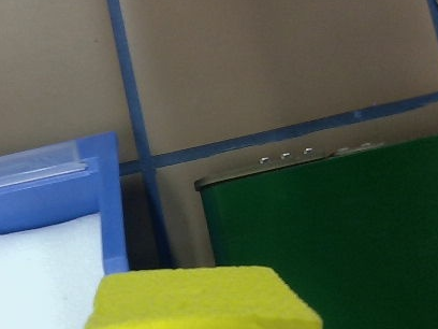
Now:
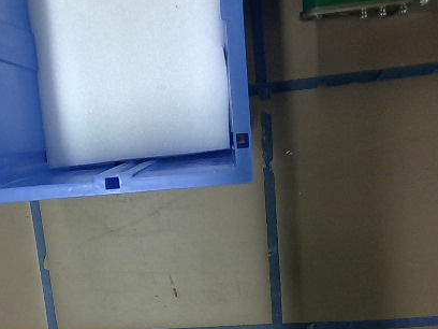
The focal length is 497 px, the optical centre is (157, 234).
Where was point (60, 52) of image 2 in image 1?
out of view
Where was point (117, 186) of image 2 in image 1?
out of view
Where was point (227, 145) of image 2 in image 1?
out of view
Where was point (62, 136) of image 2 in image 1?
out of view
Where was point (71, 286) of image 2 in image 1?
out of view
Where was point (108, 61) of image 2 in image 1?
out of view
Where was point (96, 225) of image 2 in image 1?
out of view
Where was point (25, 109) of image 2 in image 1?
out of view
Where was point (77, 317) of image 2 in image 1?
out of view
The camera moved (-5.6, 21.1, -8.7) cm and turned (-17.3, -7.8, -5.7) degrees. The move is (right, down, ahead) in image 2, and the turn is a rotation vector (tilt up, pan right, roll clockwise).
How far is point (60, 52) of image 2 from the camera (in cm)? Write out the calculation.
Match in image 1: out of view, so can't triangulate
Depth ≈ 45.4 cm
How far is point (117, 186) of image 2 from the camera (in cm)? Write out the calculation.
Match in image 1: out of view, so can't triangulate
Depth ≈ 36.2 cm
